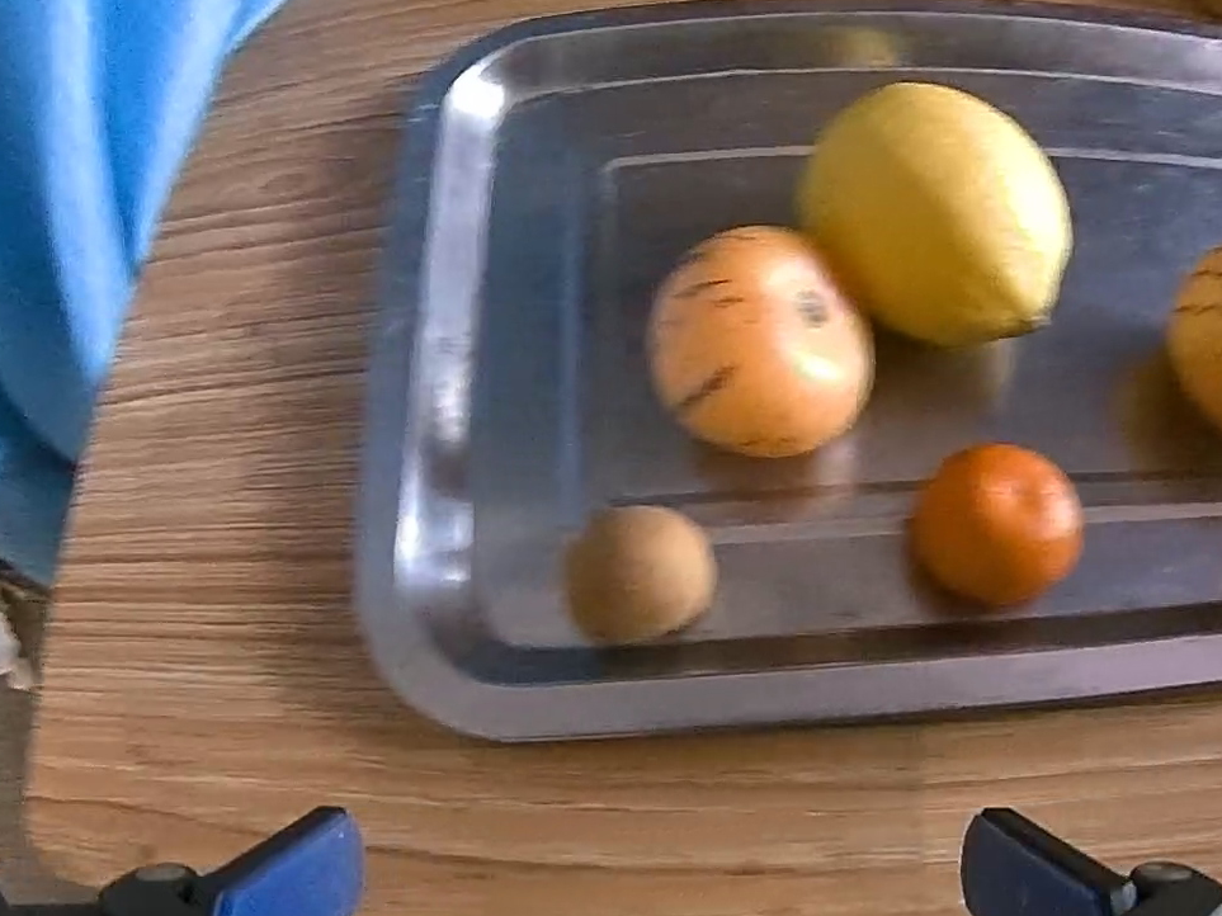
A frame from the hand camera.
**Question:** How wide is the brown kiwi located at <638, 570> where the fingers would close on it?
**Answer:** About 31 millimetres

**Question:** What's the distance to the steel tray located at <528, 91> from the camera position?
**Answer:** About 249 millimetres

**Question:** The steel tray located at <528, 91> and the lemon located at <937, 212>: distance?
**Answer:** About 140 millimetres

